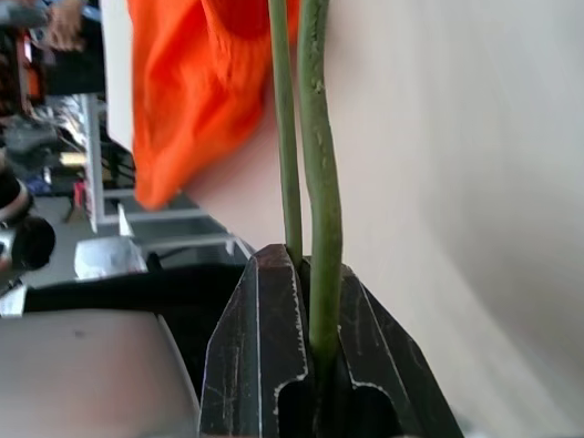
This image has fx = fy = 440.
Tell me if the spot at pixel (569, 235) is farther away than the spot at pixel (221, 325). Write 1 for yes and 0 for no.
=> 1
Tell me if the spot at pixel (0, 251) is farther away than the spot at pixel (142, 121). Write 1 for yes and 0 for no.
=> 1
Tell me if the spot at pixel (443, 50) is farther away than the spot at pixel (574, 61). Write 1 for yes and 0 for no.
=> 1
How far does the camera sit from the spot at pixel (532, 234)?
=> 0.105 m.
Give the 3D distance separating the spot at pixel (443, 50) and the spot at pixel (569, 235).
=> 0.059 m.
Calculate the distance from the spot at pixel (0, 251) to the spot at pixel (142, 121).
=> 0.229 m.
